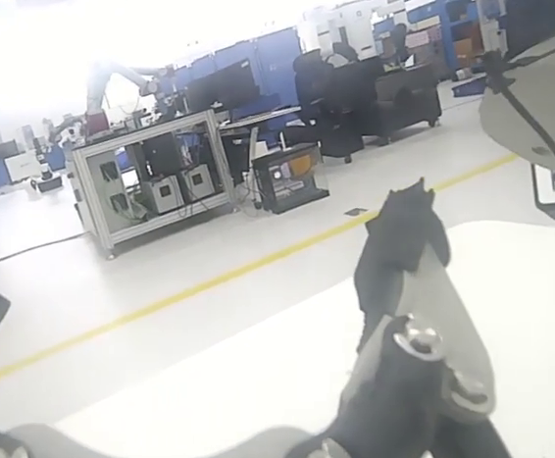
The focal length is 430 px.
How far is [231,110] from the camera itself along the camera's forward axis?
3.77 m

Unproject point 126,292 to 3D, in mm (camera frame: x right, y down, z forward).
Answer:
(-988, 404, 2719)

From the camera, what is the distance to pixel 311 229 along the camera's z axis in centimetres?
308.9

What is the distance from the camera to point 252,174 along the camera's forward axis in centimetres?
359.9

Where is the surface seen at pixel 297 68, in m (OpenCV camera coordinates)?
(0.158, -1.692, 4.556)

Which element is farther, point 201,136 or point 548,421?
point 201,136

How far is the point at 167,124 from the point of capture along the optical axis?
3.46 m

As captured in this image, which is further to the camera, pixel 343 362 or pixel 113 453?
pixel 343 362

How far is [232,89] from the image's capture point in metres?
3.62

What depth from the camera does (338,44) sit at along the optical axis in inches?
181.95

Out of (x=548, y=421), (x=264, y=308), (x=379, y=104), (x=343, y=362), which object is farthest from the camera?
(x=379, y=104)

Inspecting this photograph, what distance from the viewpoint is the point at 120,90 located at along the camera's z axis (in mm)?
3819

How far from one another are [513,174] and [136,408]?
3.20 m

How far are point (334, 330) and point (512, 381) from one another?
0.21 metres

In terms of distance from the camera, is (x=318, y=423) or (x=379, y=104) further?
(x=379, y=104)

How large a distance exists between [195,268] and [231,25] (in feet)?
17.04

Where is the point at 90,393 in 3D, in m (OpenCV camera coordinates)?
(-0.813, 0.699, 1.817)

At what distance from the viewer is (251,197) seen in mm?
3874

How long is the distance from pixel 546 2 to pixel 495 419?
15.821ft

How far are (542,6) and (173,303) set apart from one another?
4119mm

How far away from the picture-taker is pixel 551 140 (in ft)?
0.63

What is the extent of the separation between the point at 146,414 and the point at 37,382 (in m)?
1.77

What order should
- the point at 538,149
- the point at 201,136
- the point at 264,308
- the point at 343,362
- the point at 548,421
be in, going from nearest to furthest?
the point at 538,149, the point at 548,421, the point at 343,362, the point at 264,308, the point at 201,136
